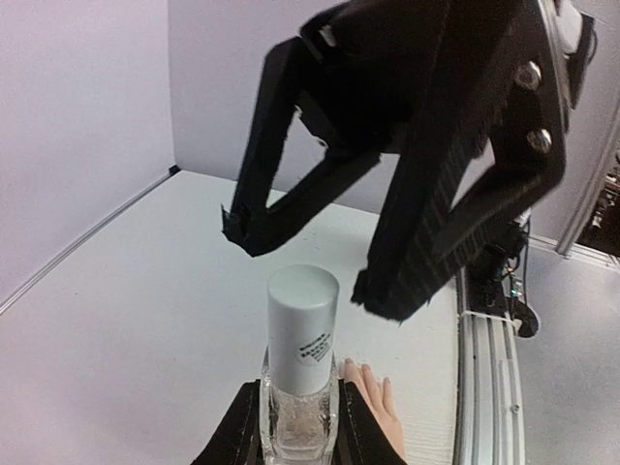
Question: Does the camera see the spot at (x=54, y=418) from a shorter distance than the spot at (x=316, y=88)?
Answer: No.

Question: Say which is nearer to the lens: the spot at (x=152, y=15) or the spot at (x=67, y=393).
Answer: The spot at (x=67, y=393).

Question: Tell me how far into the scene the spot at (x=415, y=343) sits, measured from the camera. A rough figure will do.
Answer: 44 centimeters.

